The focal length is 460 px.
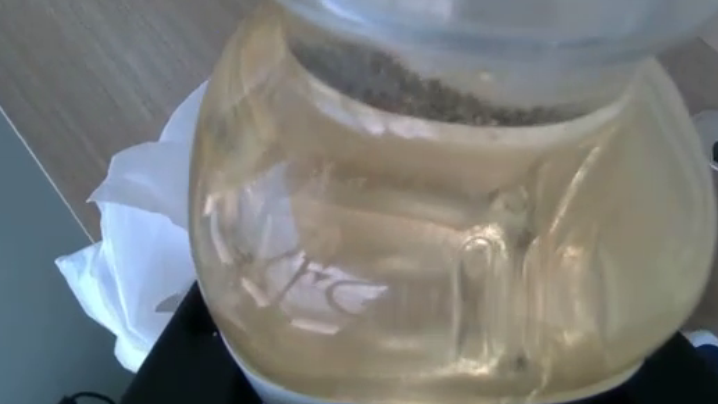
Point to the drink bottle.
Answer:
[453,303]

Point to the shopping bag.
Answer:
[140,247]

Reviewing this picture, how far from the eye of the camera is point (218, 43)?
1.009 feet

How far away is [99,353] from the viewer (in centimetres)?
76.2

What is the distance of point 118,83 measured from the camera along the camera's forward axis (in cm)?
28.4

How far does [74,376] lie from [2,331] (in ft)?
0.502

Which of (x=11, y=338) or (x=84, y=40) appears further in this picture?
(x=11, y=338)

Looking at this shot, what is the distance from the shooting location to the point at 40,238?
2.712 feet

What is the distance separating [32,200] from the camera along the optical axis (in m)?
0.850

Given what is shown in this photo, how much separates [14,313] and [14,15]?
0.684 metres

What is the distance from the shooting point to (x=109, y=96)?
11.02 inches

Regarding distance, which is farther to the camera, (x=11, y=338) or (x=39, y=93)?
(x=11, y=338)

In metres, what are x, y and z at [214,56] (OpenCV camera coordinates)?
(-0.096, -0.097, 0.303)

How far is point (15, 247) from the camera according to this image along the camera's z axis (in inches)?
32.05

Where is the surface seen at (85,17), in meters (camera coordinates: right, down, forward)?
(-0.183, -0.124, 0.303)

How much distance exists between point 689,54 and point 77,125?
41.0cm

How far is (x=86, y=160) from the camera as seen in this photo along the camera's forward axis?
26.1cm

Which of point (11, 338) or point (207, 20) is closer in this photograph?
point (207, 20)

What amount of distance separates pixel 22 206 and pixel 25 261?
0.370 ft
